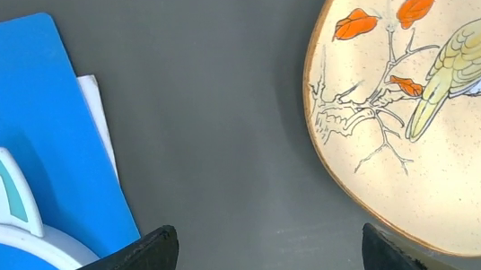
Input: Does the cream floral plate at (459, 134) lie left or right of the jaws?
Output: right
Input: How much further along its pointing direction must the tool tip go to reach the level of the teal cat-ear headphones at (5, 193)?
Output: about 3.6 centimetres
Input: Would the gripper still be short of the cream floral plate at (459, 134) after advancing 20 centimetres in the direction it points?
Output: no
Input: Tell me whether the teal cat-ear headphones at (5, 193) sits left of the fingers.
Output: yes
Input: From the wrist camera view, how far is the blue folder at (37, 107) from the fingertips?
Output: about 16.3 centimetres
